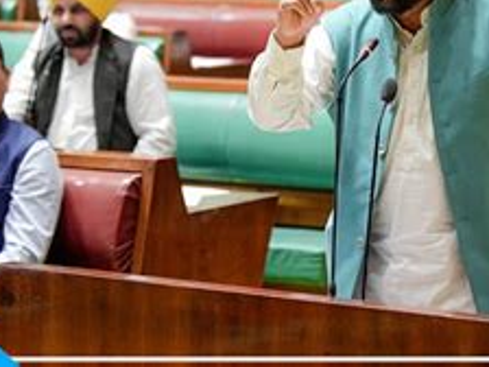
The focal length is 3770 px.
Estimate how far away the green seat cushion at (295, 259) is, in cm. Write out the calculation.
Edge pixels: (295, 227), (295, 288)
Actual span across the line of sight: about 16.1 cm
Span in pixels = 288 - 227 = 61 px
Distance = focal length * actual span / span in pixels = 3770 * 16.1 / 61 = 995.0 cm
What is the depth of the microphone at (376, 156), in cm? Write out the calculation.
Edge pixels: (396, 79), (365, 286)
Actual span across the line of sight: about 34.8 cm
Span in pixels = sqrt((396 - 365)^2 + (286 - 79)^2) = 209 px
Distance = focal length * actual span / span in pixels = 3770 * 34.8 / 209 = 627.7 cm
